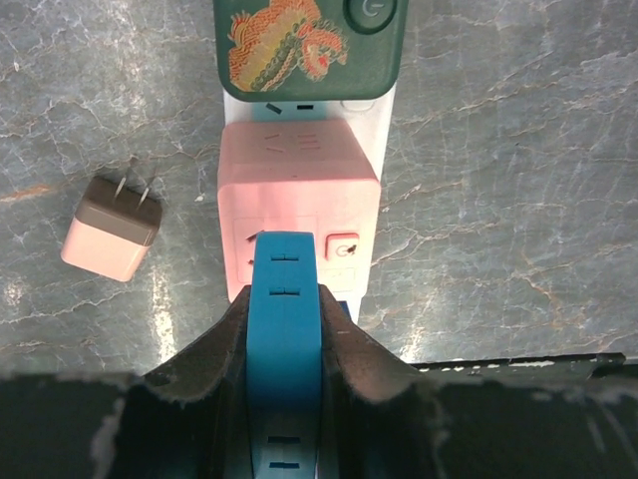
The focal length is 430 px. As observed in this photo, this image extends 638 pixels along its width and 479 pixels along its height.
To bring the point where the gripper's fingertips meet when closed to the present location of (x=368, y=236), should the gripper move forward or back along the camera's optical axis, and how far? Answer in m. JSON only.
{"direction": "forward", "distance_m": 0.019}

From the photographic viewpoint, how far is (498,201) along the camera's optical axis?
28.7 centimetres

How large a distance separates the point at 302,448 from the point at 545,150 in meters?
0.24

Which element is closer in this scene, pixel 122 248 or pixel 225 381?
pixel 225 381

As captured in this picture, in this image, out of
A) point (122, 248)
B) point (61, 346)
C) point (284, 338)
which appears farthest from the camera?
point (61, 346)

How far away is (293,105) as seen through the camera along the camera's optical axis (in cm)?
19.4

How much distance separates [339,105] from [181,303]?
0.568ft

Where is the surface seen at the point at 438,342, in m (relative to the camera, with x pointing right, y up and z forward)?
(0.098, -0.085, 0.363)

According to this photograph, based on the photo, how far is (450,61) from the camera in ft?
0.74

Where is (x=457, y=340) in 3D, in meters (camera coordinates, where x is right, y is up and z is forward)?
(0.114, -0.084, 0.364)

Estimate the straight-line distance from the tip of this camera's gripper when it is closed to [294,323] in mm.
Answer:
44

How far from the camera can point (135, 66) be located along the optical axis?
199mm

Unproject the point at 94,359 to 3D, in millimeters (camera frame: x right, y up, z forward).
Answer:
(-165, -88, 305)

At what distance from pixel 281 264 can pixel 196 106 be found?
0.13 m

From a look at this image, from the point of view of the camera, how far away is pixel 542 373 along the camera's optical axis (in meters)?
0.42

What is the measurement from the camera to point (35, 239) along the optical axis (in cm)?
24.0

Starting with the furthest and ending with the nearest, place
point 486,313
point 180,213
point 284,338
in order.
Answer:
point 486,313 → point 180,213 → point 284,338

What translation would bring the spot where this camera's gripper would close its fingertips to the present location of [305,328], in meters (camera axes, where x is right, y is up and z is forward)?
(0.008, -0.003, -0.044)

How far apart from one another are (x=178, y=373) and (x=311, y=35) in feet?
0.32

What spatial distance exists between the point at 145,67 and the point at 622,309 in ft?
1.34

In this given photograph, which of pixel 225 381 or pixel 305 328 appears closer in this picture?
pixel 225 381

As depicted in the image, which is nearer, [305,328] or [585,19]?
[305,328]

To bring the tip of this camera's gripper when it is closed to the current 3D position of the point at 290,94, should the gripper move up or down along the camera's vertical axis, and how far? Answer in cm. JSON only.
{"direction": "up", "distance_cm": 6.4}

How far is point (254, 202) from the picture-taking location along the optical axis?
0.15 m

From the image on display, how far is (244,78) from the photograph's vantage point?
127 mm

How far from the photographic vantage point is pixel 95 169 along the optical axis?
0.22 meters

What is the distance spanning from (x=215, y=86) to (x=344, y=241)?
10.8cm
